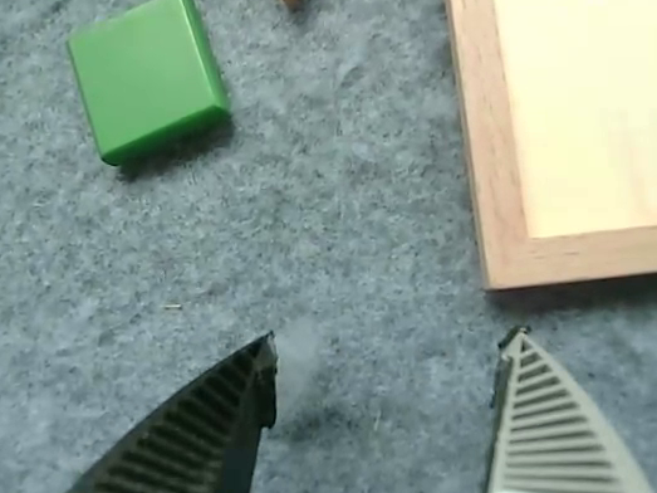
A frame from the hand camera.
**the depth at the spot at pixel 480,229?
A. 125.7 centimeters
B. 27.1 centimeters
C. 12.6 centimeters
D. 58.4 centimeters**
C

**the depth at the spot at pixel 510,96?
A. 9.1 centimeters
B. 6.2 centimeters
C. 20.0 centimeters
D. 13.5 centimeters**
D

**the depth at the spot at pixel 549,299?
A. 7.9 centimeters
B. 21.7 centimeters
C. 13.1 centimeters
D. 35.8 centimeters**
C

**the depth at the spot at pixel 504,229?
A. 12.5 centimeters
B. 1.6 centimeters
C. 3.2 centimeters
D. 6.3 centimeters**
A

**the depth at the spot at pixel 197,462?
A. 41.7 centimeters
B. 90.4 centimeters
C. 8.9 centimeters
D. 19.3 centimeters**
C

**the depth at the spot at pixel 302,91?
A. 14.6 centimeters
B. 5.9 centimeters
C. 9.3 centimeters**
A

